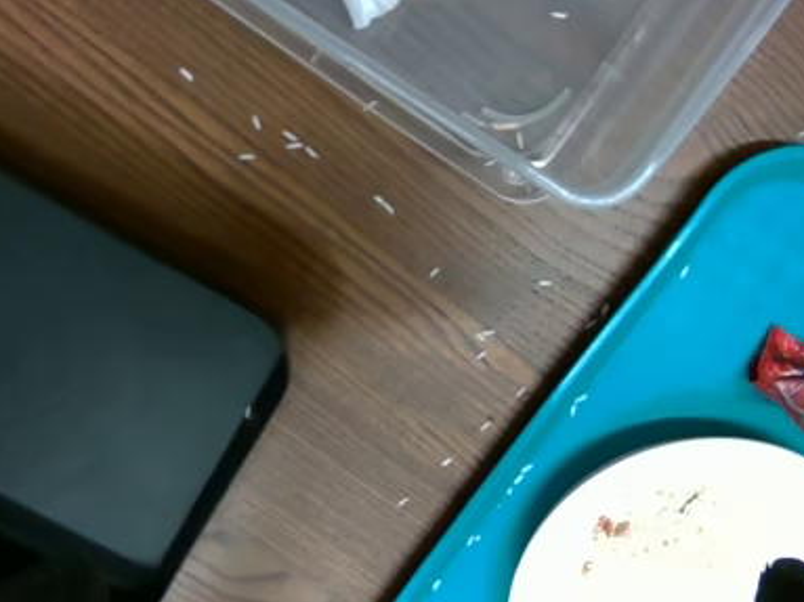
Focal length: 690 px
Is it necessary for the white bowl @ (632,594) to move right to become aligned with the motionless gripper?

no

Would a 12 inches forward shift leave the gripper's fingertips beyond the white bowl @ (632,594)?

yes

